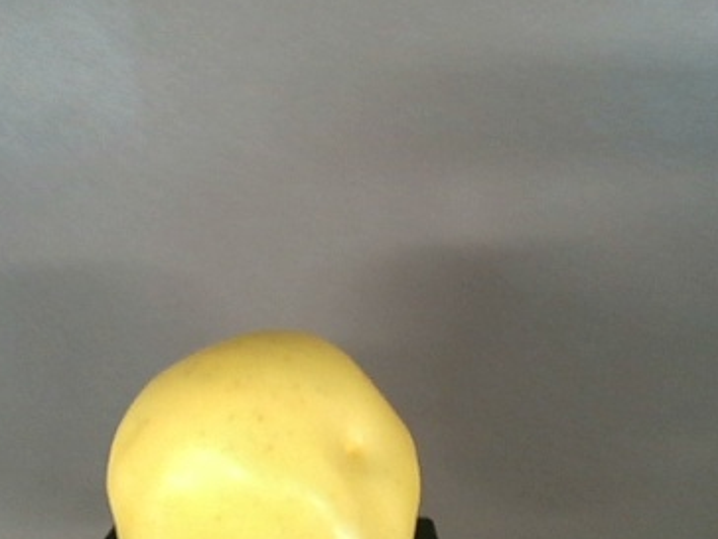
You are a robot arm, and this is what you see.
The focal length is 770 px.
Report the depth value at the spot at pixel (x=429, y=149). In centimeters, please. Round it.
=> The spot at pixel (x=429, y=149) sits about 23 cm away.
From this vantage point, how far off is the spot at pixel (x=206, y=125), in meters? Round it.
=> The spot at pixel (x=206, y=125) sits about 0.23 m away.
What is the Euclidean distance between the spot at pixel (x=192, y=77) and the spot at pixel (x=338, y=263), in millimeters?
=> 71 mm or so.
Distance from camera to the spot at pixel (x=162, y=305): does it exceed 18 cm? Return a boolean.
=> True
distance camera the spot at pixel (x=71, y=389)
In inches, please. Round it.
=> Its depth is about 10 in.
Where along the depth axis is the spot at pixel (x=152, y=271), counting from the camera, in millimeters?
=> Looks like 241 mm.
